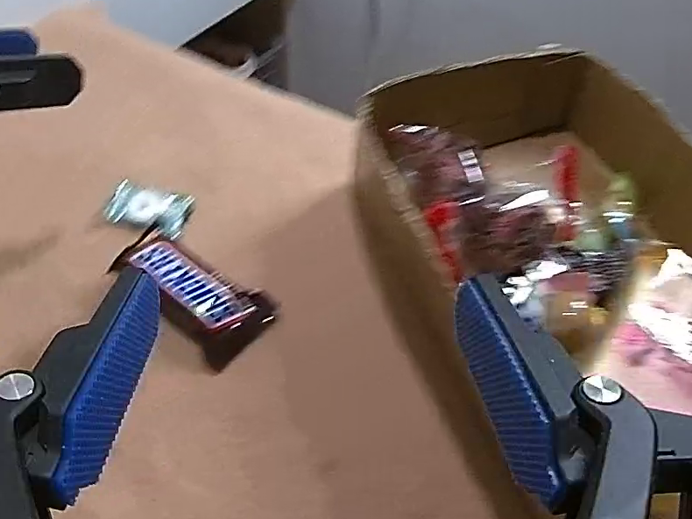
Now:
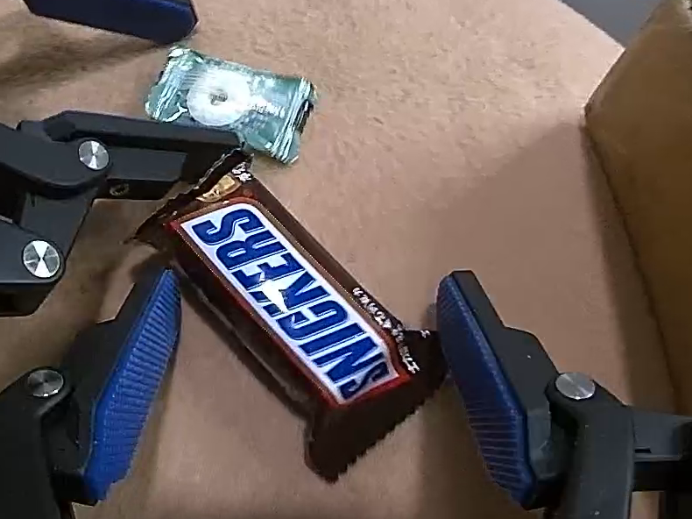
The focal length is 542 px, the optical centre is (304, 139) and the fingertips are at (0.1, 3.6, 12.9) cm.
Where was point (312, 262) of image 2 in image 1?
[192, 266]
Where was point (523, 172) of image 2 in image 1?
[312, 217]
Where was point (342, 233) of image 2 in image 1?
[209, 255]
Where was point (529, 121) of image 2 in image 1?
[316, 190]
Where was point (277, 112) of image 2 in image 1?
[175, 212]
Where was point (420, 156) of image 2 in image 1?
[251, 218]
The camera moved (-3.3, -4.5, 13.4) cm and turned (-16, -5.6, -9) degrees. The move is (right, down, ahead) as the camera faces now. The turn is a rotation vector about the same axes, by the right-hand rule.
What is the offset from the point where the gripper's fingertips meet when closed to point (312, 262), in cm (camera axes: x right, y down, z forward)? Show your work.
Same point in image 1: (192, 266)
Lens distortion: small
With the camera's turn undone = (192, 266) rotated by (16, 5.6, 9) degrees = (242, 98)
Disparity in y = 98 - 262 = -164 px
Pixels from centre = 98 - 139 = -41 px
Depth = (focal length * move down - pixels from centre * move ahead) / disparity = (542 * (-4.5) - (-41) * 13.4) / (-164) = (-2439 - (-549.4)) / (-164) = -1889.6 / (-164) = 11.5 cm
Right of the camera = (x - centre x) * depth / focal length = (312 - 304) * 11.5 / 542 = 0.2 cm
Down from the camera = (y - centre y) * depth / focal length = (262 - 139) * 11.5 / 542 = 2.6 cm
Offset = (right, down, depth) - fingertips = (0.2, 2.6, 11.5) - (0.1, 3.6, 12.9) = (0.1, -1.0, -1.4) cm
If I closed now, would that point be between the fingertips? maybe
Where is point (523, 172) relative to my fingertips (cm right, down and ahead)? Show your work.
Same point in image 1: (312, 217)
Lens distortion: too large to triangulate
Depth by eye: about 14.8 cm
Right of the camera: about 6.4 cm
Down from the camera: about 1.0 cm
Offset = (right, down, depth) - fingertips = (6.4, 1.0, 14.8) - (0.1, 3.6, 12.9) = (6.3, -2.6, 1.9) cm
If I closed now, would that point be between the fingertips? no
